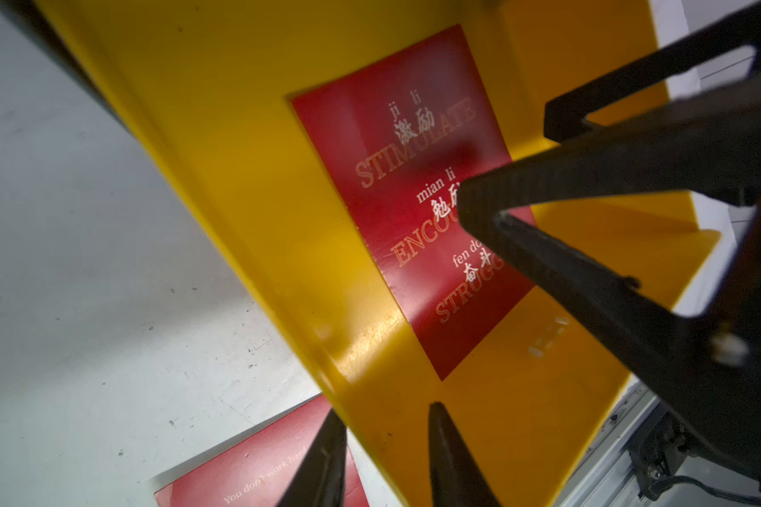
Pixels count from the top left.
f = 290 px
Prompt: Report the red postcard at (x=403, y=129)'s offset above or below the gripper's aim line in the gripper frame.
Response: It's 7.7 centimeters up.

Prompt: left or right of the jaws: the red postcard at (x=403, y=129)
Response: The answer is right.

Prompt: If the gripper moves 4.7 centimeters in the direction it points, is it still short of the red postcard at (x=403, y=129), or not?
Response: yes

